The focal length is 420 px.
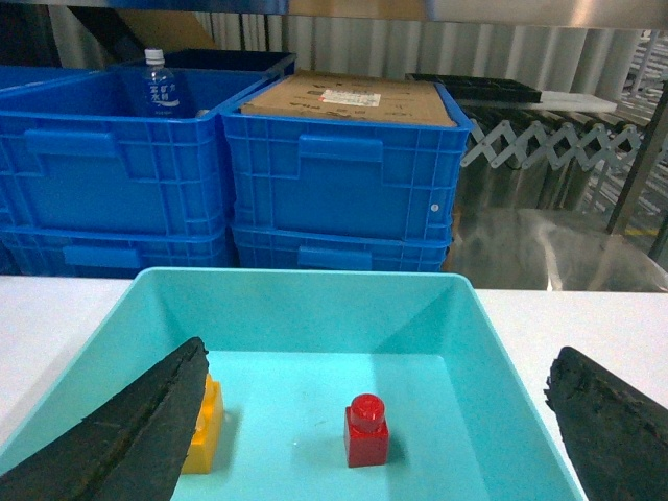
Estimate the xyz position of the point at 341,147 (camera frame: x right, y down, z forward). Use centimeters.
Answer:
(0.3, -13.8, 50.8)

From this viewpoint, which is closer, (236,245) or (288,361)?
(288,361)

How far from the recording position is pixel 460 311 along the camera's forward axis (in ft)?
1.309

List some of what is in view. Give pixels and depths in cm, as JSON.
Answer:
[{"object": "red block", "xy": [366, 430], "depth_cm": 31.3}, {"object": "blue box", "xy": [303, 303], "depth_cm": 41.5}]

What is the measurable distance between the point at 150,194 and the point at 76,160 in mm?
93

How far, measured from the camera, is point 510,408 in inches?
11.41

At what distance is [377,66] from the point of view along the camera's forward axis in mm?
1866

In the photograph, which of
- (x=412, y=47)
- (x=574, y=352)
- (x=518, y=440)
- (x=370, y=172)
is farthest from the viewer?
(x=412, y=47)

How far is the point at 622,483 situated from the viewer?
77 mm

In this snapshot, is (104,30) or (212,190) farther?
(104,30)

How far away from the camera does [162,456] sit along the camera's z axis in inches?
3.12

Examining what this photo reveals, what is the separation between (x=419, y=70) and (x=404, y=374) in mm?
1822

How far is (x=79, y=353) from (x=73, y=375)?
1.6 centimetres

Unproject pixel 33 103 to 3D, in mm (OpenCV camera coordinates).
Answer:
(-448, -232, 614)

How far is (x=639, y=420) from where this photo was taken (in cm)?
7.8

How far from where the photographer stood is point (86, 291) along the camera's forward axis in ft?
1.746

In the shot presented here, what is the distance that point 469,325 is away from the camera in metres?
0.376

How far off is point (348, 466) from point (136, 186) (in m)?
0.414
